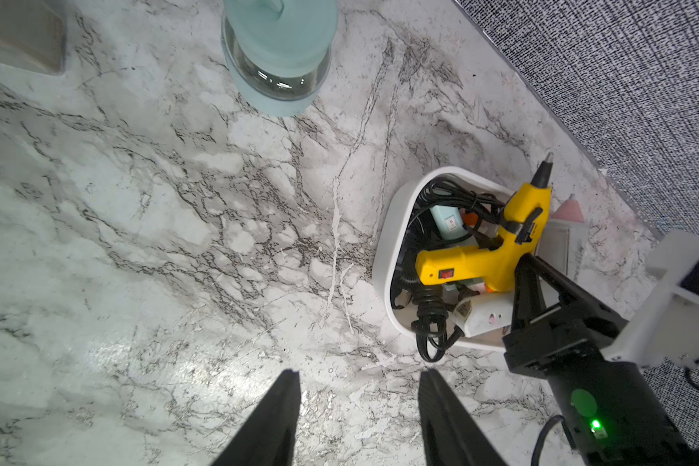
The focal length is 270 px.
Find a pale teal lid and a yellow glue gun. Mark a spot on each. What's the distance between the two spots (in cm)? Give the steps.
Pale teal lid: pixel (280, 17), depth: about 15.5 cm
Yellow glue gun: pixel (455, 263), depth: about 24.9 cm
Gap in the image plane: about 19.7 cm
Depth gap = 24.9 - 15.5 = 9.4 cm
Total distance = sqrt(gap in the image plane^2 + depth gap^2) = sqrt(19.7^2 + 9.4^2) = 21.8 cm
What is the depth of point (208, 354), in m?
0.27
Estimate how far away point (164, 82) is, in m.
0.23
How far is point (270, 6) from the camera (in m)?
0.15
